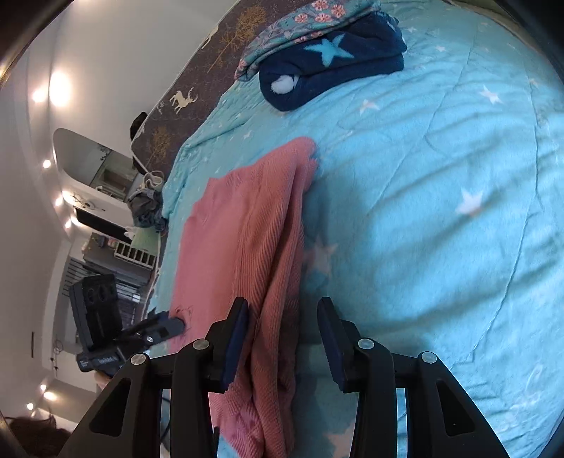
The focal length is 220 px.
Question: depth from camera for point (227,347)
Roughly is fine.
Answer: Approx. 8 centimetres.

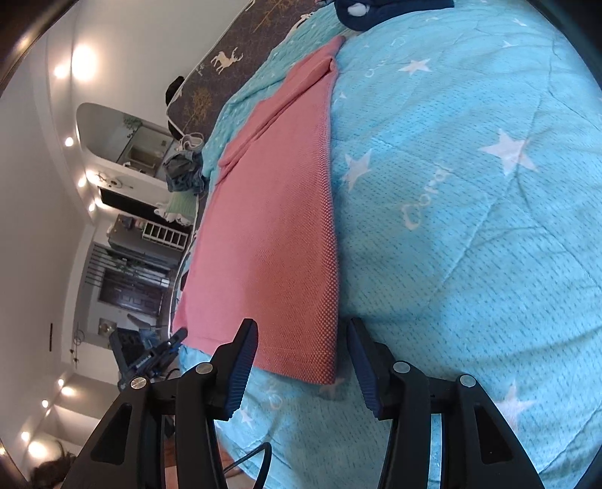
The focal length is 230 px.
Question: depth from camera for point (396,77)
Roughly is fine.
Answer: Approx. 13 centimetres.

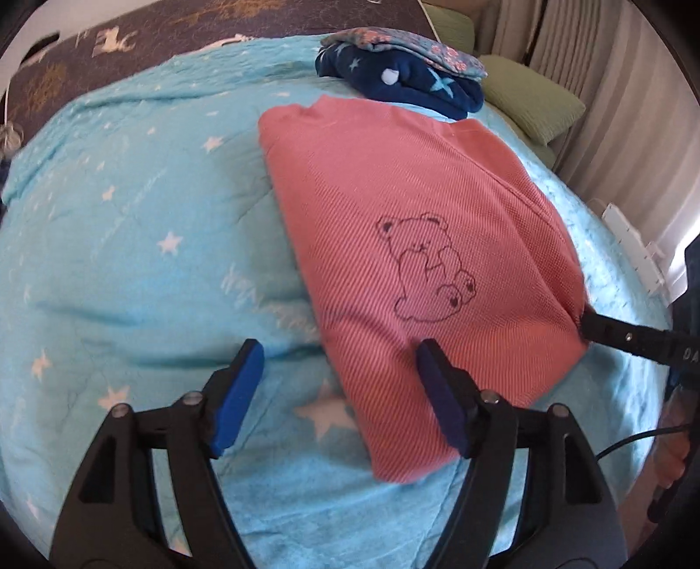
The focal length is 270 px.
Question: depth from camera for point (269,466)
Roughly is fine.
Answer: Approx. 9 centimetres.

